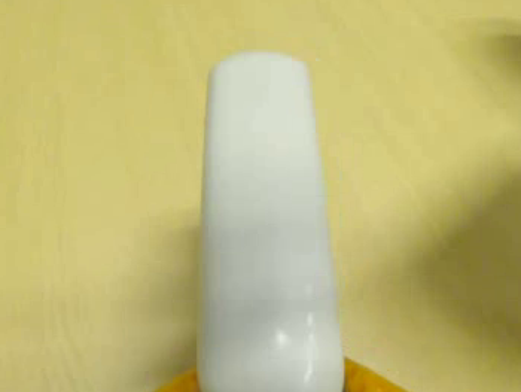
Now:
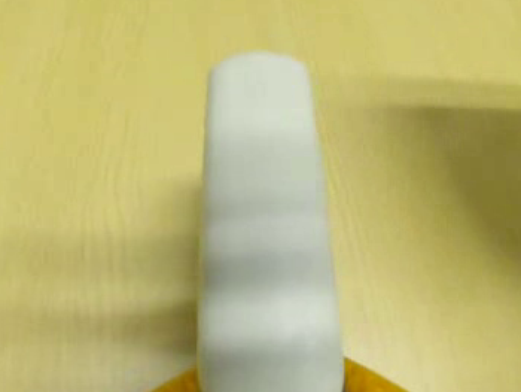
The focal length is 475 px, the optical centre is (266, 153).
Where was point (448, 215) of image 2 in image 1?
[403, 281]
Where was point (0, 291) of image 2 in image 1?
out of view
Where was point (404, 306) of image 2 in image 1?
hidden
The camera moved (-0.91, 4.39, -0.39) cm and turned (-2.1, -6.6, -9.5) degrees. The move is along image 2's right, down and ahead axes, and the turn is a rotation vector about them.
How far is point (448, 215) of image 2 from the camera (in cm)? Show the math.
In image 1: (403, 281)
Lens distortion: too large to triangulate
Estimated depth: about 23.1 cm
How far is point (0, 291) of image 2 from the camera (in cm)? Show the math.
In image 1: out of view, so can't triangulate
Estimated depth: about 17.4 cm
